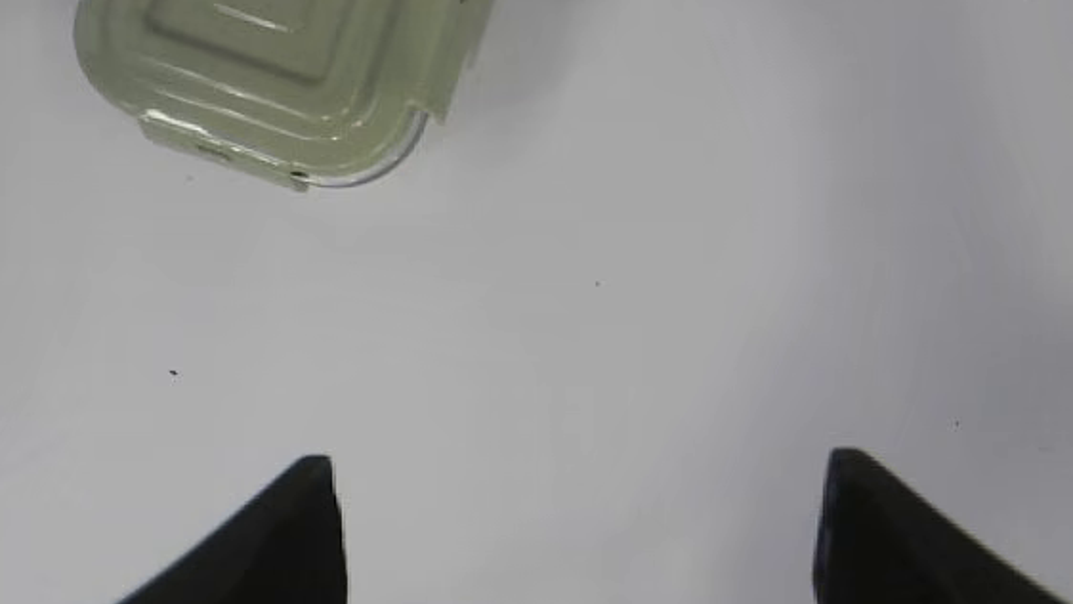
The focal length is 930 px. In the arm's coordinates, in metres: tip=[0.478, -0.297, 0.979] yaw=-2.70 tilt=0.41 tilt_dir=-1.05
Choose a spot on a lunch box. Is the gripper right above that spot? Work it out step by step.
Lunch box: pixel (285, 29)
Spot straight below the gripper: (585, 387)
Gap right in the image ~ -0.081 m
Gap up in the image ~ 0.105 m
Image right, in the arm's axes = (cos(yaw), sin(yaw)) = (cos(-2.70), sin(-2.70)) = (-0.904, -0.427)
Image up, in the arm's axes = (-sin(yaw), cos(yaw)) = (0.427, -0.904)
Move = gap right * image right + gap up * image up = -0.081 * (-0.904, -0.427) + 0.105 * (0.427, -0.904) = (0.118, -0.060) m
Goal = tip + move = (0.478, -0.297) + (0.118, -0.060) = (0.596, -0.357) m
Distance to move = sqrt(0.118**2 + (-0.060)**2) = 0.132 m
Lined up (within 0.02 m)? 0.132 >= 0.02, so no
